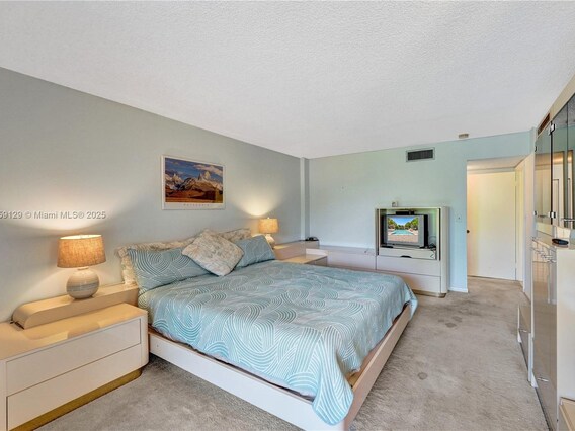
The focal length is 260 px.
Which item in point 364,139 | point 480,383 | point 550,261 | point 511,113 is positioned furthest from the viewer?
point 364,139

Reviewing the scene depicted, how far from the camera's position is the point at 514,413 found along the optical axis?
168 centimetres

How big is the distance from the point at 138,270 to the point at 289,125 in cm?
244

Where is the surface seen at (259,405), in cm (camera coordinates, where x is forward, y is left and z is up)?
(171, 17, -123)

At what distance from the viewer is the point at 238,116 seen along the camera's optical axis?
3129 millimetres

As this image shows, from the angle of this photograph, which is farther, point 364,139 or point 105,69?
point 364,139

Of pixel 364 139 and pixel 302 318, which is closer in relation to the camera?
pixel 302 318

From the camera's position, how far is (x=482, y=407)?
1749 millimetres

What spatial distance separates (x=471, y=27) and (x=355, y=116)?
159cm

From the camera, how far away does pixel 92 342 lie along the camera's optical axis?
200 centimetres

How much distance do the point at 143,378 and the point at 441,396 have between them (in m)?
2.36

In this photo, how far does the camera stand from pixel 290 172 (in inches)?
210

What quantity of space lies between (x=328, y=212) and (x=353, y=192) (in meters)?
0.69

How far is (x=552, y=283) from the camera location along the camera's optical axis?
4.98ft

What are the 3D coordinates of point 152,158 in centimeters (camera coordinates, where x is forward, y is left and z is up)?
(312, 156, 67)

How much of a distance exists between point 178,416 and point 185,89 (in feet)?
8.59

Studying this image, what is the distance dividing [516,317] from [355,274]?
7.20ft

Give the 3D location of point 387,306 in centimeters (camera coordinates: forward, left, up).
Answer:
(228, -89, -80)

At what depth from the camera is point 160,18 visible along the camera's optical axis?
61.4 inches

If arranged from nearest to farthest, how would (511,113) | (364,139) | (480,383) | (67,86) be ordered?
1. (480,383)
2. (67,86)
3. (511,113)
4. (364,139)

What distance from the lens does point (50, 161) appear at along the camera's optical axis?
7.83ft

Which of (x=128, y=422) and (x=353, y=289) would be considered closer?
(x=128, y=422)

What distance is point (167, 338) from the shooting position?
2317mm
